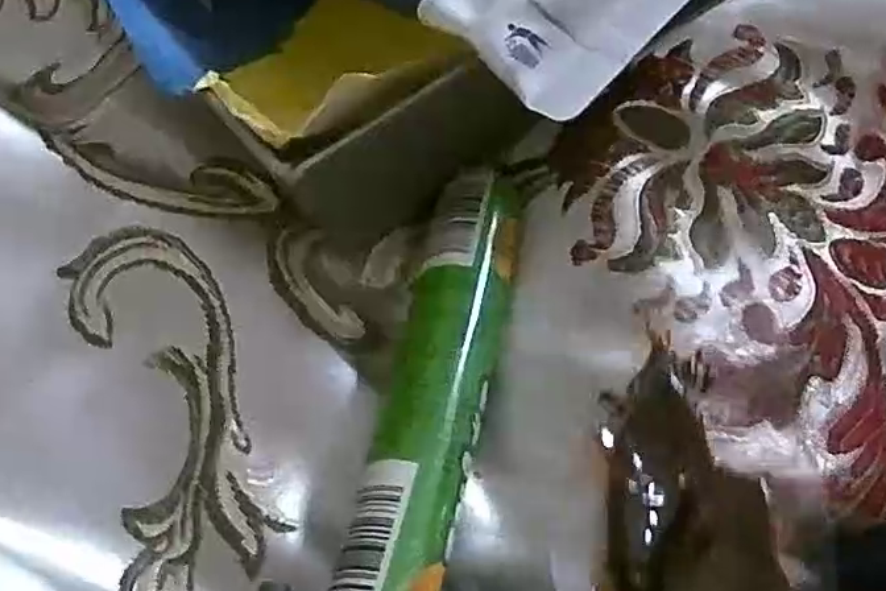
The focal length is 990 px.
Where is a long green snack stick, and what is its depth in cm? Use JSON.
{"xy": [390, 569], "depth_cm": 15.3}
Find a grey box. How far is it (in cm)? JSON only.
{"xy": [375, 176], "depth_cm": 19.7}
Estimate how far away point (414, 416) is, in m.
0.17
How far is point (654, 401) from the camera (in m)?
0.17
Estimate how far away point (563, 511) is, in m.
0.16
